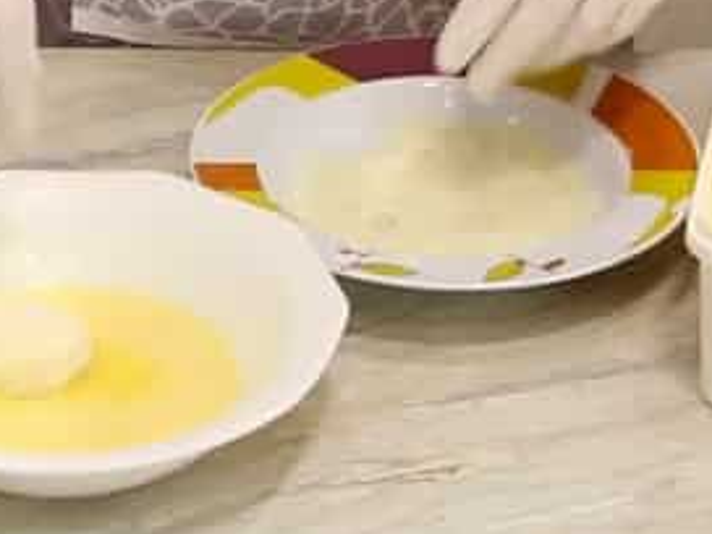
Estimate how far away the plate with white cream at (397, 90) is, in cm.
98.0
